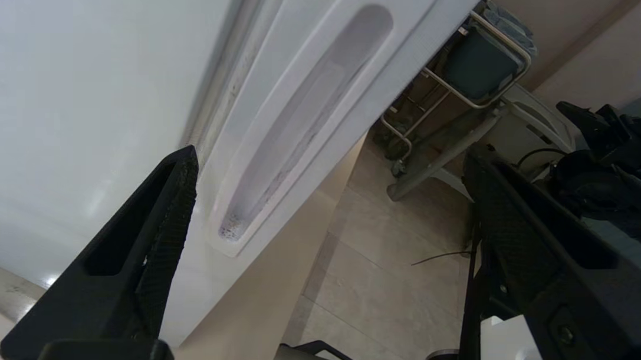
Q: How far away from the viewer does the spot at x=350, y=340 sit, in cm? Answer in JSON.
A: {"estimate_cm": 139}
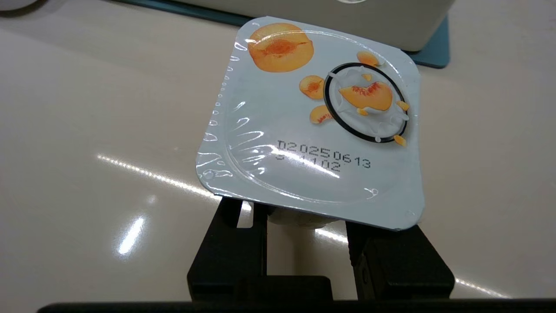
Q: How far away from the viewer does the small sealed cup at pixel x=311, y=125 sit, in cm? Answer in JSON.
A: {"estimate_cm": 8}
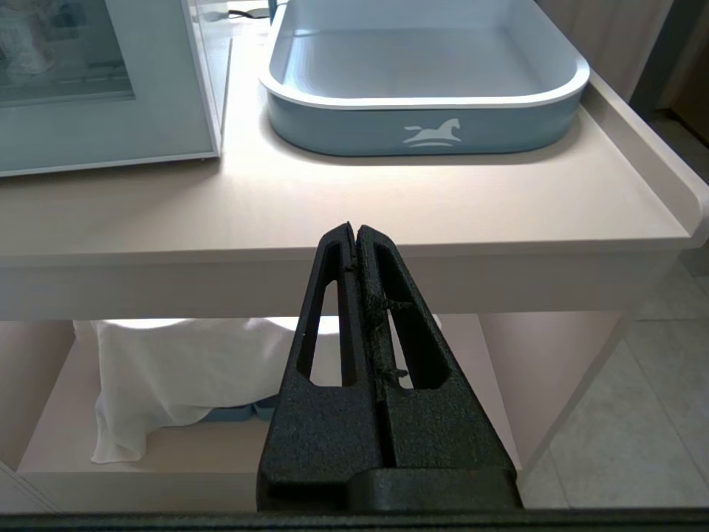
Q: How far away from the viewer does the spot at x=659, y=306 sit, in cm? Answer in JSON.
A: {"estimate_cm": 148}
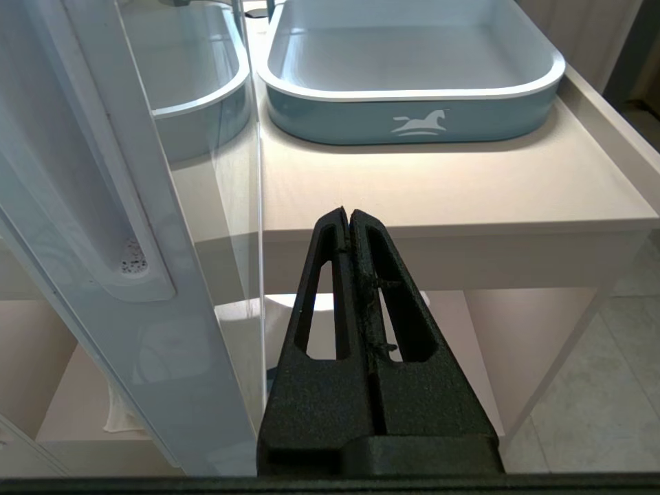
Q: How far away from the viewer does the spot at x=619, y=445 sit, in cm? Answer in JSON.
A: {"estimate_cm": 113}
